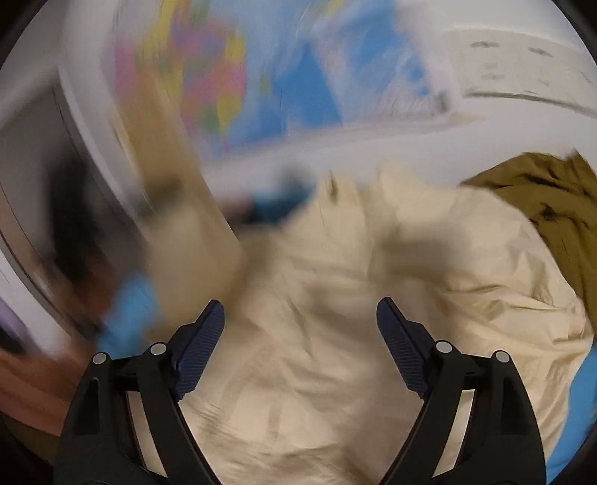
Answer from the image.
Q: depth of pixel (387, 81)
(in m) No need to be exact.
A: The camera is 0.22 m from pixel (387, 81).
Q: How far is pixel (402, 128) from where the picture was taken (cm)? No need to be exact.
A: 26 cm or so.
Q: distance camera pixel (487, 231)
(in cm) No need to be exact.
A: 16 cm, roughly.
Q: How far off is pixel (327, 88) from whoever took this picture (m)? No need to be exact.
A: Roughly 0.27 m from the viewpoint.
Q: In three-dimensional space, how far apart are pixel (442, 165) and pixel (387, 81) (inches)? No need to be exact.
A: approx 5 in
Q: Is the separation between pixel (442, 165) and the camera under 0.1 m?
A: no
